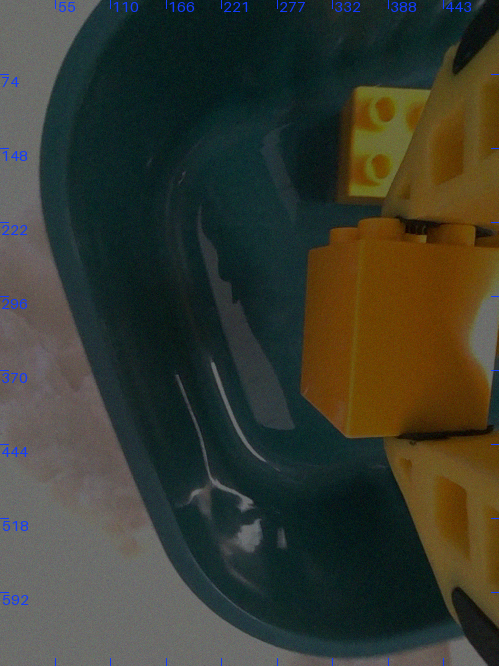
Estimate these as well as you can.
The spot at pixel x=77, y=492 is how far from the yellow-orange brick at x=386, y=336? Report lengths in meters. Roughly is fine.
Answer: 0.15
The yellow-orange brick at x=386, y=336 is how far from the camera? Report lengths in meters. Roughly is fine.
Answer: 0.07
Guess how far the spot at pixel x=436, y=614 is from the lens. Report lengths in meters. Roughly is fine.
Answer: 0.10
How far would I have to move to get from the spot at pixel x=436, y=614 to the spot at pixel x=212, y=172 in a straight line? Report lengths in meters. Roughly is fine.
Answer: 0.15
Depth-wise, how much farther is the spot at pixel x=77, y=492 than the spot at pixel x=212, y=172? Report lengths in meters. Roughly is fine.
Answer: 0.02
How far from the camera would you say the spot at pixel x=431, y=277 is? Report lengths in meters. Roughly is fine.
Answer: 0.07
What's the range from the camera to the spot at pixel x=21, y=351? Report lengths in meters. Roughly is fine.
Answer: 0.15
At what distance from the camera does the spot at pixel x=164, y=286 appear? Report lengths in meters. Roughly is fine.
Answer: 0.14
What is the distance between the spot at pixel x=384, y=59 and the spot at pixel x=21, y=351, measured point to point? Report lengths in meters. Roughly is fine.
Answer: 0.16
